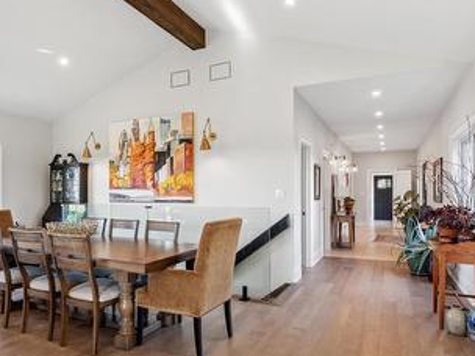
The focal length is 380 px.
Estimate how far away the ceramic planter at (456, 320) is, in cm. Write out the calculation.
Opposite edges: (455, 306), (455, 335)
Physical span ≈ 24.1 cm
Apparent span = 335 − 306 = 29 px
Distance from the camera = focal length × physical span ÷ apparent span = 380 × 24.1 ÷ 29 = 315.8 cm
